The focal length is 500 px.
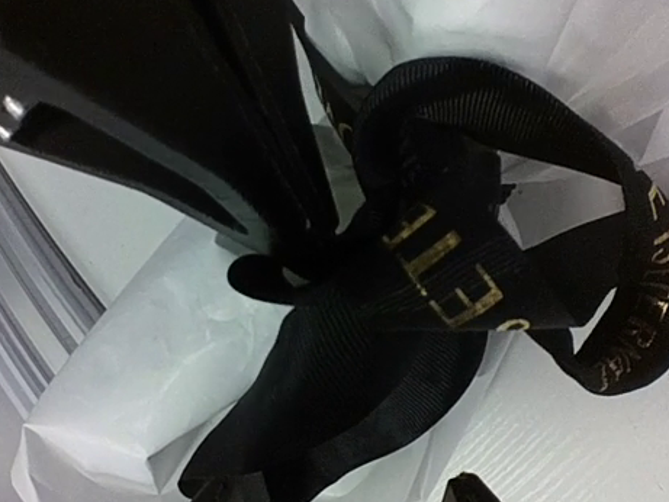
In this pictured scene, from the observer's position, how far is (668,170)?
0.452ft

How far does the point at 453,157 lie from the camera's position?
0.298 ft

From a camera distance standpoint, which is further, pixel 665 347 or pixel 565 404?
pixel 565 404

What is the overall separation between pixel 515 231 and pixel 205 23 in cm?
12.6

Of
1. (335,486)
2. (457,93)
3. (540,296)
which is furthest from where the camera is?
(335,486)

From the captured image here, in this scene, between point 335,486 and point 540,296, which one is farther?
point 335,486

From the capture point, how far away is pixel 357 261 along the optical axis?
0.290 ft

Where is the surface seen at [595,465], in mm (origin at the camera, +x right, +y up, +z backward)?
(94, -78, -153)

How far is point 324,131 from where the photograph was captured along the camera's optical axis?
118 mm

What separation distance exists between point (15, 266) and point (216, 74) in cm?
23.9

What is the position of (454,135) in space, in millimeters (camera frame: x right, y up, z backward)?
(24, 23, -97)

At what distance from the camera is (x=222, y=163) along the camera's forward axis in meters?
0.070

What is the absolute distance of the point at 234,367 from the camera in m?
0.115

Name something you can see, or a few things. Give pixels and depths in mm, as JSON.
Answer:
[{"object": "paper", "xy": [135, 380], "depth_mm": 118}]

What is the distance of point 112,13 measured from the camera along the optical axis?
0.047 metres

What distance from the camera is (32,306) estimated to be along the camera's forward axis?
0.233 m

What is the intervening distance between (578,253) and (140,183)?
123 millimetres

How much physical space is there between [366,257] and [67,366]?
97 millimetres
